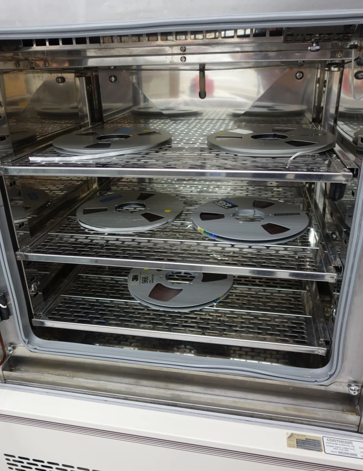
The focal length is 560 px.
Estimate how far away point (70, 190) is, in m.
1.446
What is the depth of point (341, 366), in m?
1.030
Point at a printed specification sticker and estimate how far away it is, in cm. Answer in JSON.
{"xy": [304, 441], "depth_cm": 101.7}
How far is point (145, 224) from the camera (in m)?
1.235
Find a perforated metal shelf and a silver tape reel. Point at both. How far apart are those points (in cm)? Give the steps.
Perforated metal shelf: at (188, 240), depth ≈ 119.0 cm
Silver tape reel: at (271, 141), depth ≈ 117.2 cm
Difference across the image ≈ 27.2 cm
Depth difference = 119.0 - 117.2 = 1.8 cm
Distance = √(difference across the image² + depth difference²) = √(27.2² + 1.8²) = 27.3 cm
